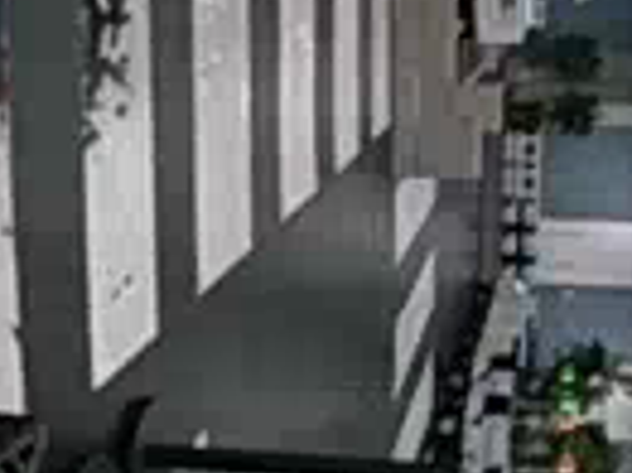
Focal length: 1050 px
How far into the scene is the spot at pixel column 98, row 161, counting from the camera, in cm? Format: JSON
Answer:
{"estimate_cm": 267.0}
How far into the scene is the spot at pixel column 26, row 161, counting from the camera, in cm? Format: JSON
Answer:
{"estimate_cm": 233.2}
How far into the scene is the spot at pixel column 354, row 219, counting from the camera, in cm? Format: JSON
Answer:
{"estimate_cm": 562.2}
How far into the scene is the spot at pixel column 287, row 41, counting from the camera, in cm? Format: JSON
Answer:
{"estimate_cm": 418.7}
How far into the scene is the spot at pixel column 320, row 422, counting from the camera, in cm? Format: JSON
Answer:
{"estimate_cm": 512.6}
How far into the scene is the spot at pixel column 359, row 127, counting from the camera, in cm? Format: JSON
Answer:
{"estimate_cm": 568.0}
